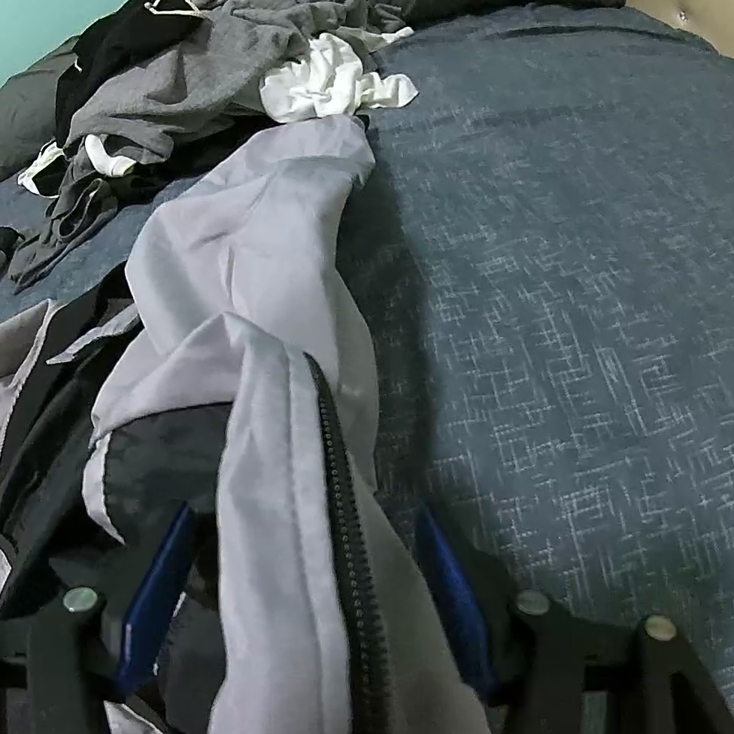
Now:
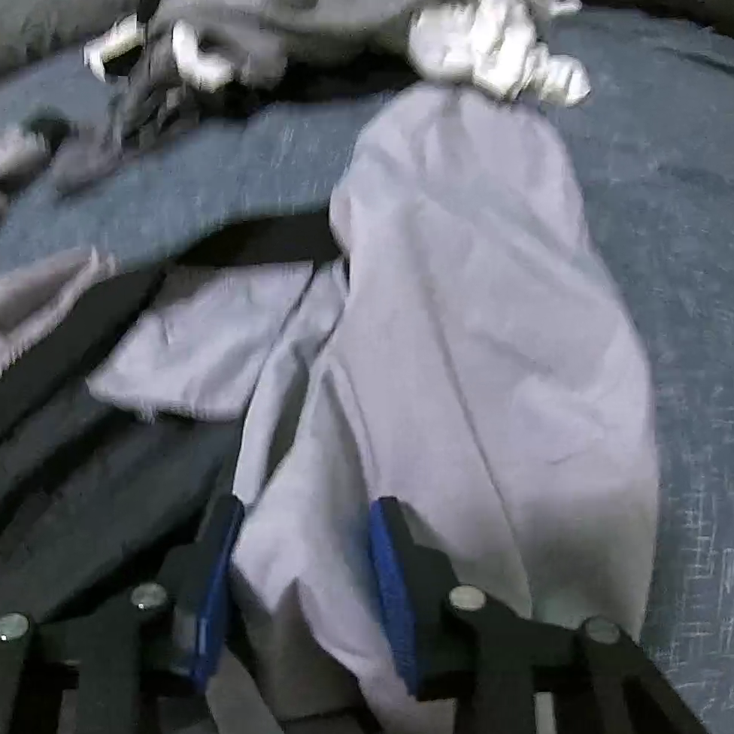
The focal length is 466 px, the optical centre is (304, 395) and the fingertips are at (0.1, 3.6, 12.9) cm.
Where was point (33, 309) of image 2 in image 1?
[23, 354]
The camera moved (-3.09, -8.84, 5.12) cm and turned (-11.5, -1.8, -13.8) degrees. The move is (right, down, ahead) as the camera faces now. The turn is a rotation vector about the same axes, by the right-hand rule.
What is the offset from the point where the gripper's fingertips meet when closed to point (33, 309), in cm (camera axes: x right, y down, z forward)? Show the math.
In image 1: (23, 354)
Lens distortion: too large to triangulate
Depth ≈ 22.1 cm
Right of the camera ≈ -14.8 cm
Down from the camera ≈ -4.7 cm
From the fingertips = (right, down, depth) − fingertips = (-14.8, -4.7, 22.1) − (0.1, 3.6, 12.9) = (-14.9, -8.3, 9.2) cm
Between the fingers? no
